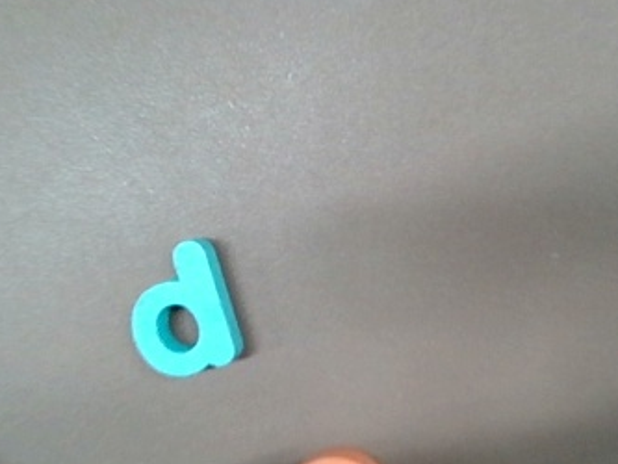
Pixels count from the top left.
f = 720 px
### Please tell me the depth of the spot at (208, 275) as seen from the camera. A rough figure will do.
The spot at (208, 275) is at a depth of 175 millimetres.

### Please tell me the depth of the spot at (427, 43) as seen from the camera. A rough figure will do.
The spot at (427, 43) is at a depth of 170 millimetres.

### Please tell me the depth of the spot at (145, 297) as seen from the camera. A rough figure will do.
The spot at (145, 297) is at a depth of 180 millimetres.

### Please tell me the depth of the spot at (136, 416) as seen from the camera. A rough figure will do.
The spot at (136, 416) is at a depth of 191 millimetres.

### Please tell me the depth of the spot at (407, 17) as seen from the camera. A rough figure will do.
The spot at (407, 17) is at a depth of 171 millimetres.

